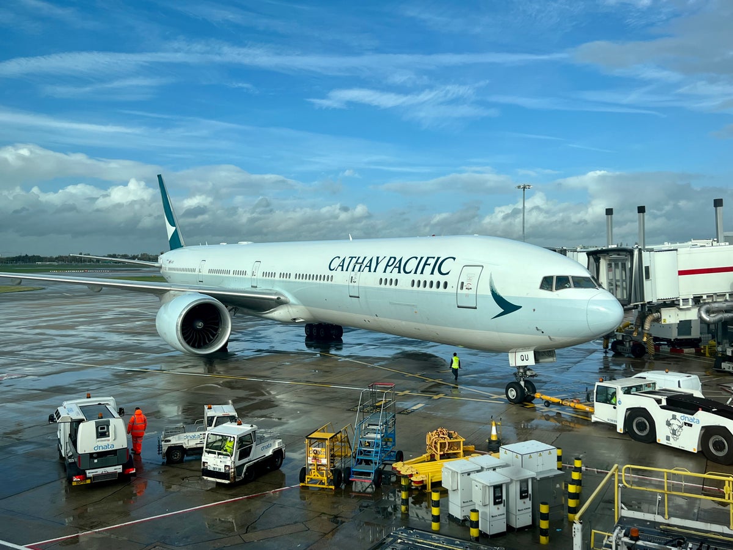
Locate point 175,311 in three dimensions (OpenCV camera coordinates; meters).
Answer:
(-7.53, 1.43, 22.88)

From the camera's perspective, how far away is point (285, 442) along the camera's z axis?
14.1 metres

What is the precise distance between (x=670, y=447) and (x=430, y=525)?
732cm

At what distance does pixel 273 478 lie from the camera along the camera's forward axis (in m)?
12.1

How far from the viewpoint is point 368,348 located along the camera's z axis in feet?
94.2

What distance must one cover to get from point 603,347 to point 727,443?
591 inches

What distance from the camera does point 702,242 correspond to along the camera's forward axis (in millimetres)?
33156

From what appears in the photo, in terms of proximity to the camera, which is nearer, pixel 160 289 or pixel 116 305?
pixel 160 289

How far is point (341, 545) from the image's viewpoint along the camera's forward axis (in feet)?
29.8

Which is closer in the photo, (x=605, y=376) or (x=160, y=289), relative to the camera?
(x=605, y=376)

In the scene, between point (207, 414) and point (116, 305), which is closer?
point (207, 414)

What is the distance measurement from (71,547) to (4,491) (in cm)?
342

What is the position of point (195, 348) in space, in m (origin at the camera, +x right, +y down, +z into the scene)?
(-6.82, 2.91, 23.23)

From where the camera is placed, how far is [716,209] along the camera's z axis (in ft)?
116

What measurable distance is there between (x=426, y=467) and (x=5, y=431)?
37.7ft

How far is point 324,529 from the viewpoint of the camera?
31.7 feet

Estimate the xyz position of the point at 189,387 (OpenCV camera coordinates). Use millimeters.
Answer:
(-6243, 3979, 20547)

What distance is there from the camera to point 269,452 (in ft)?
40.7

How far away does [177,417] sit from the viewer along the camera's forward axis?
54.3 feet

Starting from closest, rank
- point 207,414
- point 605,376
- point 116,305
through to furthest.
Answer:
1. point 207,414
2. point 605,376
3. point 116,305

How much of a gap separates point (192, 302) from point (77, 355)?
28.1ft

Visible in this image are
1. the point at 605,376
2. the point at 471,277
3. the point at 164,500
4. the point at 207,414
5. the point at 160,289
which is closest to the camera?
the point at 164,500

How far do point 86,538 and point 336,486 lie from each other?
4.43 metres
